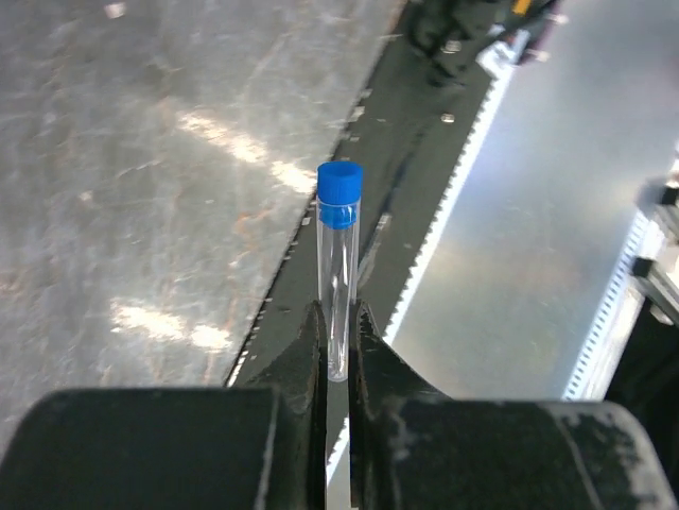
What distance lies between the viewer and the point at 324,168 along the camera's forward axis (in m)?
0.115

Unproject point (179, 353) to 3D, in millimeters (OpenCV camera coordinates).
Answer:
(-107, 63, 268)

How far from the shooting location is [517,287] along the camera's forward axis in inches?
17.73

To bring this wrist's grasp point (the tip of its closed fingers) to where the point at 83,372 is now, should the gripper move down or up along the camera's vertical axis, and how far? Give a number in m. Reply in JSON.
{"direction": "down", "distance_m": 0.049}

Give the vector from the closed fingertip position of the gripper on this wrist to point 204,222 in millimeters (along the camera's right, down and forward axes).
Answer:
(-87, -40, 111)

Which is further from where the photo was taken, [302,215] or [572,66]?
[572,66]

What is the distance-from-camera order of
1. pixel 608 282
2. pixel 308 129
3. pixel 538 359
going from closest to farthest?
pixel 308 129
pixel 538 359
pixel 608 282

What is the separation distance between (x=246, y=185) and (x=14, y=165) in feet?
0.394

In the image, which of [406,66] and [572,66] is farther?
[572,66]

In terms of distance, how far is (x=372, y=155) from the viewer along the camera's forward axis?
318 millimetres

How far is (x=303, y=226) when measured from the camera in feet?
0.979

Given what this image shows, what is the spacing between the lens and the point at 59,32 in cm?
20.4

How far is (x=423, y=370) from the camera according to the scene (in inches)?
15.56

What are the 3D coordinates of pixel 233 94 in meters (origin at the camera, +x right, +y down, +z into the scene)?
(-0.069, -0.100, 0.255)

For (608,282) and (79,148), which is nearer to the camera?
(79,148)

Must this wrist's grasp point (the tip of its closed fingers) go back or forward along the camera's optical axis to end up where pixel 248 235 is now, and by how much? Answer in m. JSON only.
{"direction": "forward", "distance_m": 0.129}

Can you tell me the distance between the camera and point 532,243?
17.71 inches

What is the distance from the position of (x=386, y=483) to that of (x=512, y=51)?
0.432 m

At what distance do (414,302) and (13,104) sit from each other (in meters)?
0.303

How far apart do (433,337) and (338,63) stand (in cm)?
25.1

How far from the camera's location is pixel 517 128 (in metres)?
0.401

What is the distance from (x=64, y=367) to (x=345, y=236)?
207mm

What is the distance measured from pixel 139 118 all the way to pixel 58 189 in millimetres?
57

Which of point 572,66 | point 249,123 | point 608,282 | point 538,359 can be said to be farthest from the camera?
point 608,282

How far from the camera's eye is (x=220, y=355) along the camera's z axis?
0.283 m

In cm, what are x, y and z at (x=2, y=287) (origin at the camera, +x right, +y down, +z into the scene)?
(-17.6, 1.6, 21.1)

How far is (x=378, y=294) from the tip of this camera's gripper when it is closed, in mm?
199
